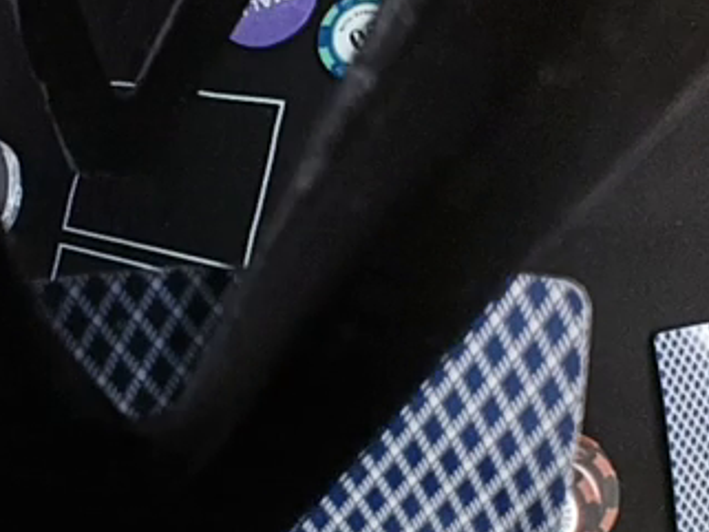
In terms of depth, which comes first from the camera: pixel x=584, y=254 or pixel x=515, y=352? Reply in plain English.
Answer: Pixel x=515, y=352 is the nearer one.
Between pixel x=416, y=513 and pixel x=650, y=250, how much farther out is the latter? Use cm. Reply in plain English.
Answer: I'd say 18.5 cm.
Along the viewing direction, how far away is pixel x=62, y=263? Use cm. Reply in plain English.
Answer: Its depth is about 32.1 cm.
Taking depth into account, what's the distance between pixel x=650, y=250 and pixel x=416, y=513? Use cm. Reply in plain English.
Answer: About 21.2 cm, straight-line.
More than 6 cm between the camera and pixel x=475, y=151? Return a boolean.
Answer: False
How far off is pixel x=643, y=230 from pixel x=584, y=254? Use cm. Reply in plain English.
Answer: Around 2.3 cm.
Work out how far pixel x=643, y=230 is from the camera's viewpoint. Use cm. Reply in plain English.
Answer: Estimated at 25.6 cm.
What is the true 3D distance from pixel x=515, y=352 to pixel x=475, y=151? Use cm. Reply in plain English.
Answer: It's about 3.7 cm.
